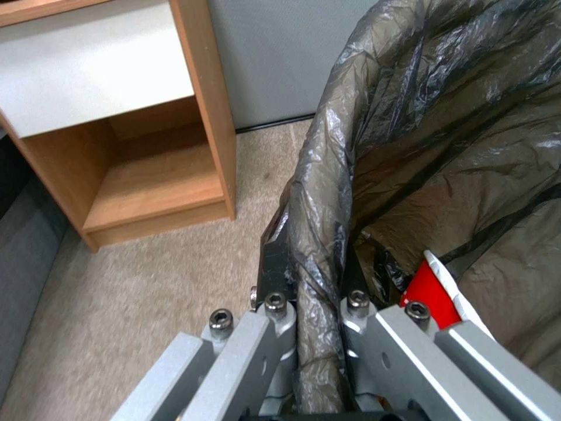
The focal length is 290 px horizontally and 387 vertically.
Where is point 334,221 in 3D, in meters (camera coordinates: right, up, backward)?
(0.020, -0.002, -0.107)

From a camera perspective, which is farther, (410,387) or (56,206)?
(56,206)

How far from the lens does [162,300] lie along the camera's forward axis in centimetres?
63.6

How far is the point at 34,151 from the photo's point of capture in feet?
1.94

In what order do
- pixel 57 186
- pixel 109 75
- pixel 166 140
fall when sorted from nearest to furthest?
pixel 109 75, pixel 57 186, pixel 166 140

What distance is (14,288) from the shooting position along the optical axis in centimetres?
60.7

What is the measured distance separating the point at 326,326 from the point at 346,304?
0.01 metres

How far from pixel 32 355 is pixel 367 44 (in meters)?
0.79

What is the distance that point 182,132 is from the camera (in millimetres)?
881

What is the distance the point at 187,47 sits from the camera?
0.51 m

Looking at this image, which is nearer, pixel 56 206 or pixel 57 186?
pixel 57 186

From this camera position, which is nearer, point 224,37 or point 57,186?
point 57,186

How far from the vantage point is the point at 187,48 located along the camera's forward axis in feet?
1.66

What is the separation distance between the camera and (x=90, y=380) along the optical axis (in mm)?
559

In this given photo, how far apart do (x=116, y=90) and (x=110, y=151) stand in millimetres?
375

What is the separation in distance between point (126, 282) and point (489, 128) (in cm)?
72.2

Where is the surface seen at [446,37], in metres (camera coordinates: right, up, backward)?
(0.081, 0.065, -0.137)

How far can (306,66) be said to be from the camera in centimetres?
85.6

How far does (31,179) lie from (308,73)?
76.0 centimetres

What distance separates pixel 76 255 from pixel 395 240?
815 millimetres

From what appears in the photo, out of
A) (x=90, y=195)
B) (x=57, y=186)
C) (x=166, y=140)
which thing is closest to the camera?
(x=57, y=186)

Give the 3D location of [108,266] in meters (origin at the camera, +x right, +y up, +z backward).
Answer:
(-0.428, -0.097, -0.710)

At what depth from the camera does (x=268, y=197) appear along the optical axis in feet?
2.53
